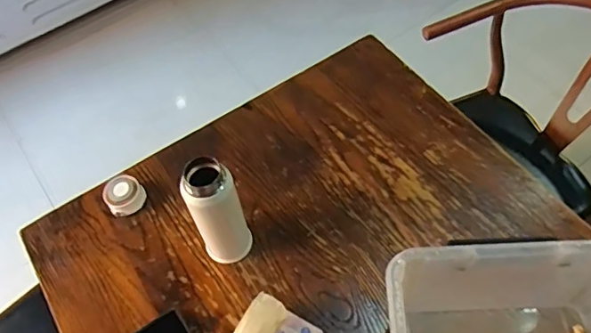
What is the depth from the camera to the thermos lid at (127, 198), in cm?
82.7
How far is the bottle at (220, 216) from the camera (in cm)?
71.1
